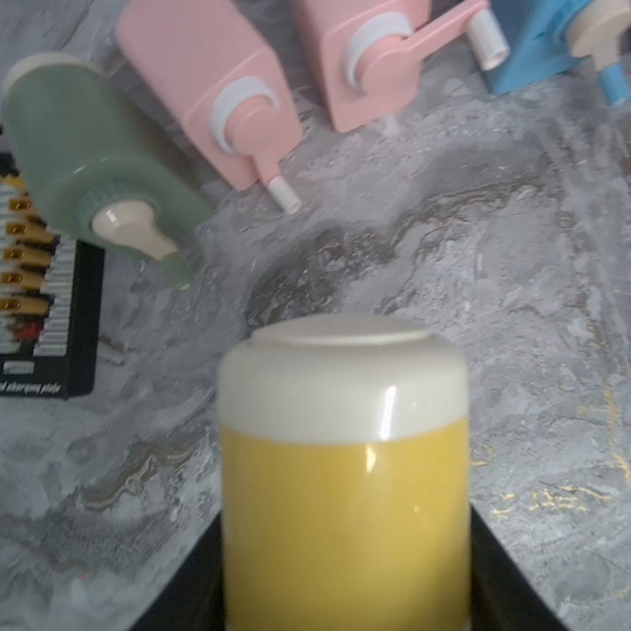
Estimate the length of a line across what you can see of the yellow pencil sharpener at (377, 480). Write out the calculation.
Physical span ~ 4.7 cm
Endpoints: (221, 482), (467, 479)
Span in pixels = sqrt((467 - 221)**2 + (482 - 479)**2) = 246 px
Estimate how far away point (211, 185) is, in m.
0.235
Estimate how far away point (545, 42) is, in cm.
18.4
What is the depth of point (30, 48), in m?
0.260
